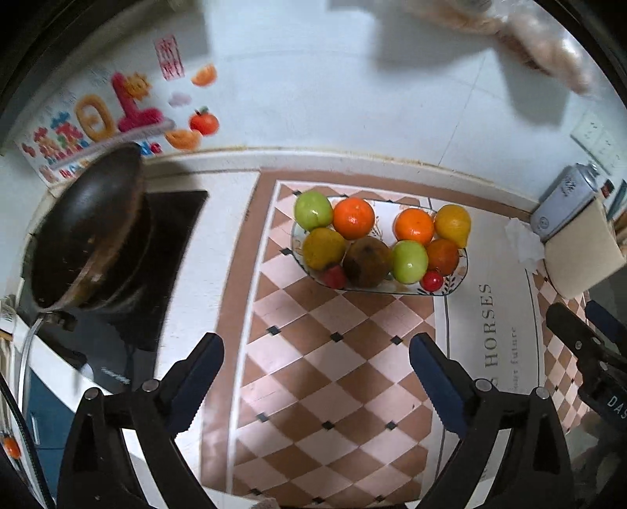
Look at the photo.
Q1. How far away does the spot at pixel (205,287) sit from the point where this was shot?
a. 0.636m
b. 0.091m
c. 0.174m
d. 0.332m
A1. d

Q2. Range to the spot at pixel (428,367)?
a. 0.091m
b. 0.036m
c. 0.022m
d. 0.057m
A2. a

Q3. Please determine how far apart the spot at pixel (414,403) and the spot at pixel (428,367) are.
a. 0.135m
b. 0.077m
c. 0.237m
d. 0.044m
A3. c

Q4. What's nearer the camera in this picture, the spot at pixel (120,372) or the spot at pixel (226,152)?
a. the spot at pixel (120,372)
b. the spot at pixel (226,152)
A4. a

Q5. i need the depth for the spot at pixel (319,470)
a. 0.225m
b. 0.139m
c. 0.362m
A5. a

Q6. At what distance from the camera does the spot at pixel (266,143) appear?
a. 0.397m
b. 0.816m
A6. a

